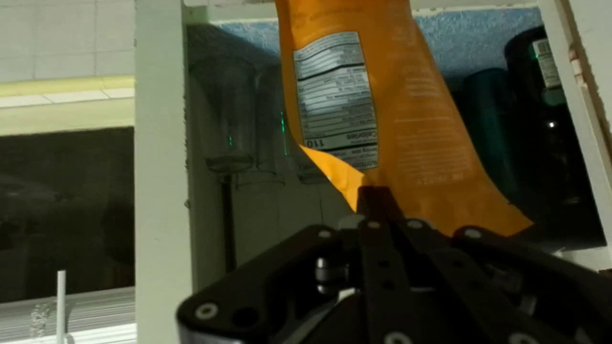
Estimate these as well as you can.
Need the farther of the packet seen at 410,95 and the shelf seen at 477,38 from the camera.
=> the shelf
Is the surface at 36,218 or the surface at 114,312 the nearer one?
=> the surface at 114,312
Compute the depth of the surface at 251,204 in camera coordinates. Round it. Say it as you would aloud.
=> sixty-four centimetres
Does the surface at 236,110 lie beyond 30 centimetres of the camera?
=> yes
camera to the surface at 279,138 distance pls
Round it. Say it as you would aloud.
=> forty-five centimetres
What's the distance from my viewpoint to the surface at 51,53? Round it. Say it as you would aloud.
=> seventy centimetres
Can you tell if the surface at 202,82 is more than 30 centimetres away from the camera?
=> yes
